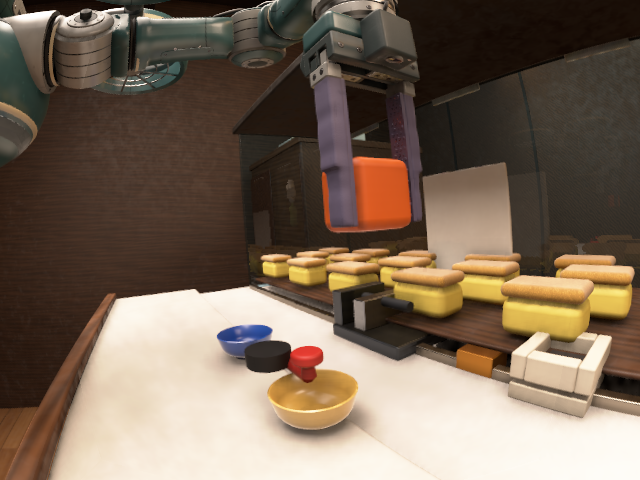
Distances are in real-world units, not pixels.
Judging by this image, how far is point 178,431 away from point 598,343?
0.47 meters

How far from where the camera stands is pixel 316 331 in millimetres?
635

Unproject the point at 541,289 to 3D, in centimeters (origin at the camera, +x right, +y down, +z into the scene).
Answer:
(27.3, 6.1, 33.2)

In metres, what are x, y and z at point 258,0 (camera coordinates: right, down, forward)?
(-0.528, -2.057, 2.221)

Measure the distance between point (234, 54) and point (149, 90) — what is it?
1.143ft

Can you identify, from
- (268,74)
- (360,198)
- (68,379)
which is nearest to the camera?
(360,198)

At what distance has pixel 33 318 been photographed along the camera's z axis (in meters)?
1.55

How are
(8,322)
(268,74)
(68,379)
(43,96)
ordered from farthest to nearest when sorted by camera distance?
1. (268,74)
2. (8,322)
3. (68,379)
4. (43,96)

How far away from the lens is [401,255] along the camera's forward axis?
34.68 inches

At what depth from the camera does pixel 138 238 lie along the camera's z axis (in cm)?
196.7

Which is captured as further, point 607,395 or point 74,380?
point 74,380

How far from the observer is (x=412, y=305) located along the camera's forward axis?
507mm

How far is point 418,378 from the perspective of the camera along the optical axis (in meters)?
0.39

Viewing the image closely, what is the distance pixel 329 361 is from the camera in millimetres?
481

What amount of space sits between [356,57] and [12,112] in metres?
0.38

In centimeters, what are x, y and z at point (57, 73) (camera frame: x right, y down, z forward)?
(-33.2, -21.1, 27.6)

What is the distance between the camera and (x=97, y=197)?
5.945 ft

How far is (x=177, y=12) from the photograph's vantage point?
79.10 inches

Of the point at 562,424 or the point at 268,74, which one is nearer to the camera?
the point at 562,424

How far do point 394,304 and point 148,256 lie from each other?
1966 mm

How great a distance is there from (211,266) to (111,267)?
2.378ft

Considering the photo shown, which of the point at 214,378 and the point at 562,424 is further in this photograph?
the point at 214,378

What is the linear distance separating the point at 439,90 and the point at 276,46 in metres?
0.64
